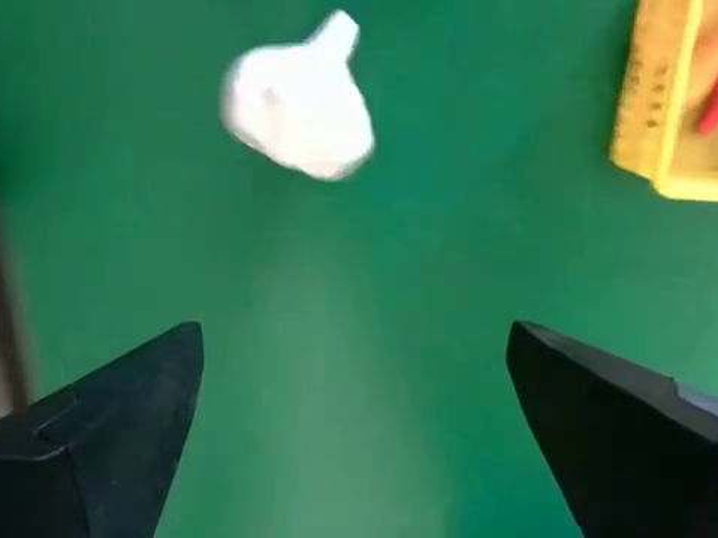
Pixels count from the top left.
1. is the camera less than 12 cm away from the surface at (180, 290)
no
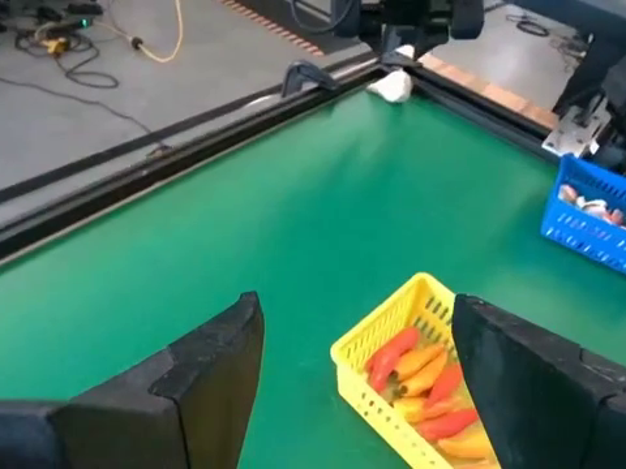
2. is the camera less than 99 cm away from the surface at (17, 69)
no
